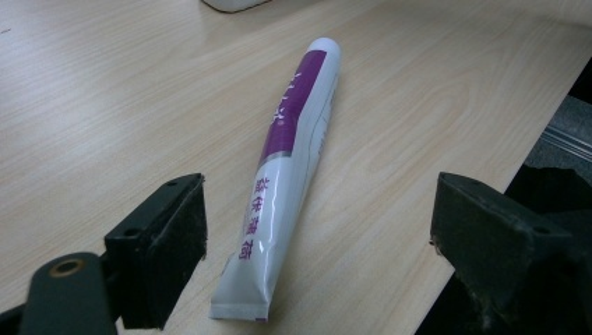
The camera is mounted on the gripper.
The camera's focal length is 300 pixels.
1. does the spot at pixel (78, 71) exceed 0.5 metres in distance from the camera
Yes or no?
No.
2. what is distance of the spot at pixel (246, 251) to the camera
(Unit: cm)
Around 12.3 centimetres.
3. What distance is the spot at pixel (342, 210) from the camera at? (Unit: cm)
Around 16.5 centimetres.
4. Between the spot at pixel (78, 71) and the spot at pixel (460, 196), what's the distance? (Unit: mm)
Around 275 millimetres.
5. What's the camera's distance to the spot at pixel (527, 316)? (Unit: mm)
Around 63 millimetres.
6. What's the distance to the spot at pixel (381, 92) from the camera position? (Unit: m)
Around 0.230 metres.
